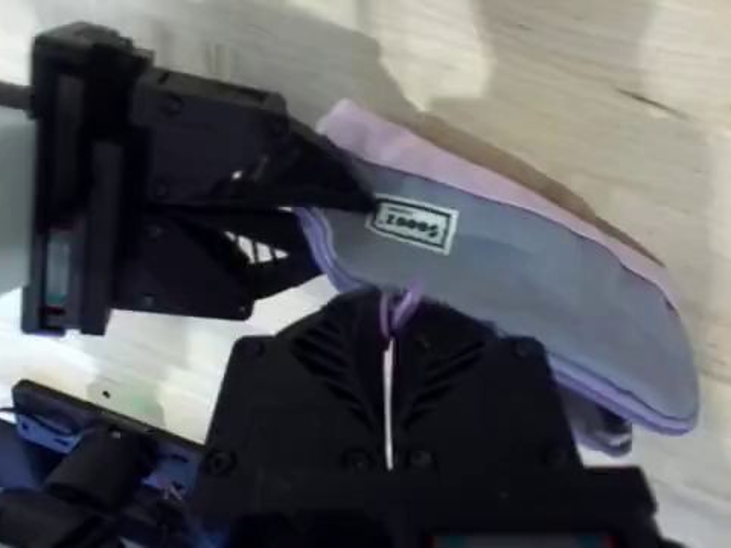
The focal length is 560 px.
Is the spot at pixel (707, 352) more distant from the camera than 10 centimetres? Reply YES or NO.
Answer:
YES
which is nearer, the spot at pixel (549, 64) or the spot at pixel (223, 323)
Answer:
the spot at pixel (549, 64)
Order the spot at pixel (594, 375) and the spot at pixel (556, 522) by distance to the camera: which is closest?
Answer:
the spot at pixel (556, 522)
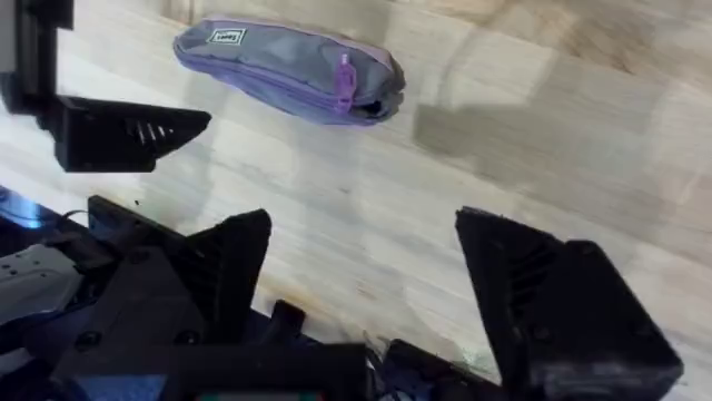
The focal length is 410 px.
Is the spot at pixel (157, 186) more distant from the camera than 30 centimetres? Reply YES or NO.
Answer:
YES
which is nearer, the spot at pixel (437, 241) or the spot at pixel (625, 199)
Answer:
the spot at pixel (625, 199)
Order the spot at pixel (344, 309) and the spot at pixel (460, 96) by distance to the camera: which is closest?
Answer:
the spot at pixel (460, 96)
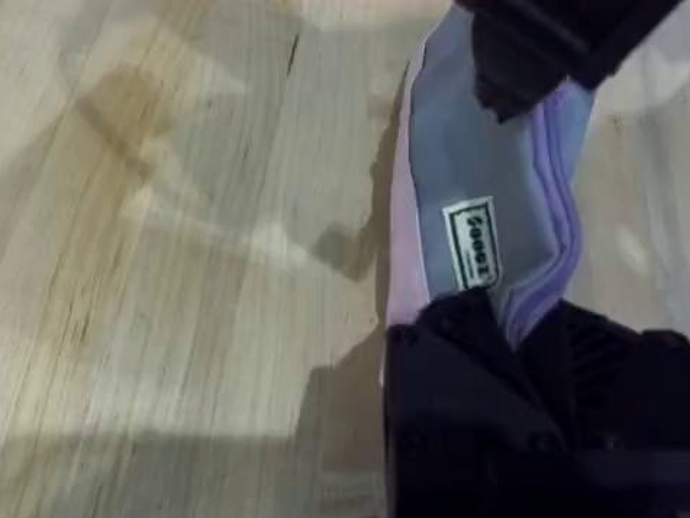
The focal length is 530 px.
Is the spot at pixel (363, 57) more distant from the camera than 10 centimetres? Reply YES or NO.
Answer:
YES
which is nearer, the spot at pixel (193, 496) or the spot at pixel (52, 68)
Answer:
the spot at pixel (193, 496)
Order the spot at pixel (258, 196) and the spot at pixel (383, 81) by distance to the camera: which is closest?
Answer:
the spot at pixel (258, 196)
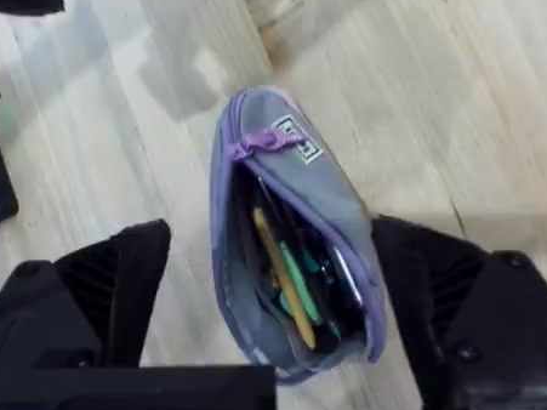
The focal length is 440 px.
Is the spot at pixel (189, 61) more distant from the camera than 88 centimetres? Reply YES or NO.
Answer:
NO
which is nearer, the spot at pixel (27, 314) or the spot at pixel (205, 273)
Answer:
the spot at pixel (27, 314)
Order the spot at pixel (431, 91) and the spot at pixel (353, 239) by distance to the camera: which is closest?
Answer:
the spot at pixel (353, 239)
